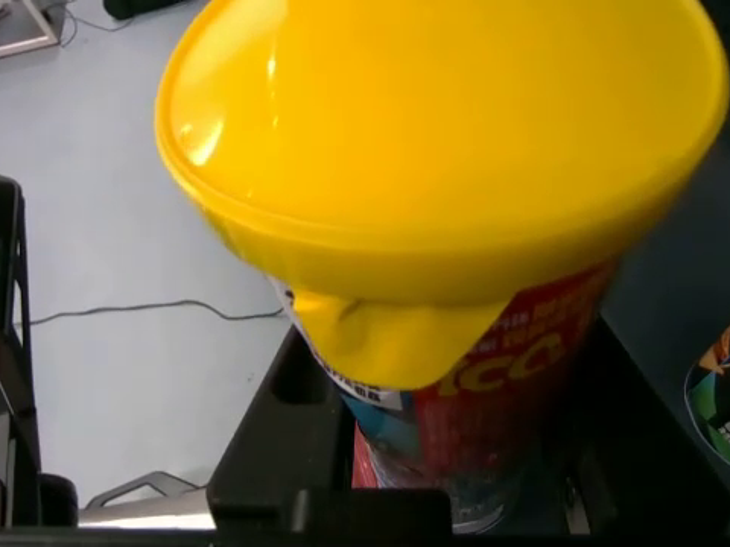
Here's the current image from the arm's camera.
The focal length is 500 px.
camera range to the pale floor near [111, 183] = 157.2 cm
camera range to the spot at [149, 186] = 154.0 cm
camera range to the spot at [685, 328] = 25.1 cm
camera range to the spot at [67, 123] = 175.4 cm
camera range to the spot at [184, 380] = 117.7 cm
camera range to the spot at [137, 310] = 130.7 cm
